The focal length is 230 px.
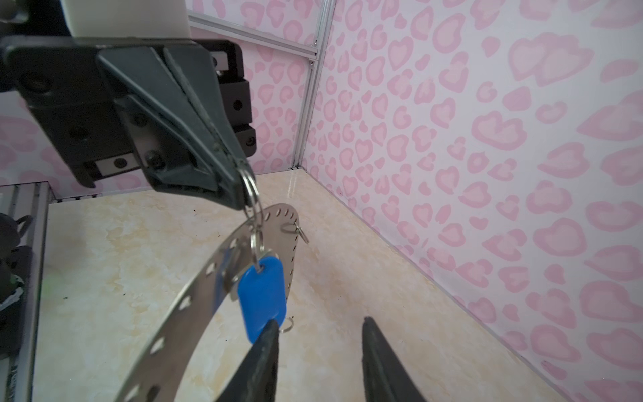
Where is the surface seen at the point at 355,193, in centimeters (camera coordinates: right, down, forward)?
(12.6, -2.8, 79.9)

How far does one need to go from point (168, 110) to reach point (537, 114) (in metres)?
0.611

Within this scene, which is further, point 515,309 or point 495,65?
point 515,309

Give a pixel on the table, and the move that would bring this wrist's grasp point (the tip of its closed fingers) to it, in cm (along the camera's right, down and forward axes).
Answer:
[104,260], offset (-41.1, 5.5, 33.5)

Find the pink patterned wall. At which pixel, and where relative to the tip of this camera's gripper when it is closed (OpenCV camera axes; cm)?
(487, 139), offset (37.5, -18.0, 40.6)

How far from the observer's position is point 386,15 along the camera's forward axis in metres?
0.622

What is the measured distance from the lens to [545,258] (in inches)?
18.08

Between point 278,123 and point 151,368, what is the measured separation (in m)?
0.865

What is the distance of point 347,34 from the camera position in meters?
0.722

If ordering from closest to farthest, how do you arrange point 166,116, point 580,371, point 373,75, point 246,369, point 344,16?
point 246,369, point 166,116, point 580,371, point 373,75, point 344,16

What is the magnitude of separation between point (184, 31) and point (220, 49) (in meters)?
0.020

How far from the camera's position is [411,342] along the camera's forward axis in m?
0.455

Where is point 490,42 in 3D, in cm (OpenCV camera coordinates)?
(36.0, -31.4, 47.3)

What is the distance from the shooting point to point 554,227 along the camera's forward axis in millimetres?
443

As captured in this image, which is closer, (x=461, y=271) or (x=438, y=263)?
(x=461, y=271)

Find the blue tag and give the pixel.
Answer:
[262, 295]

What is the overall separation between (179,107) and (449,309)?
65.3 cm

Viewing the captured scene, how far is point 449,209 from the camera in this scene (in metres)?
0.580

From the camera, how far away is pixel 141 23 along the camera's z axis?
0.111 metres

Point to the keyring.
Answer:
(255, 243)

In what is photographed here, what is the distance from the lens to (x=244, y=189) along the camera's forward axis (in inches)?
3.45
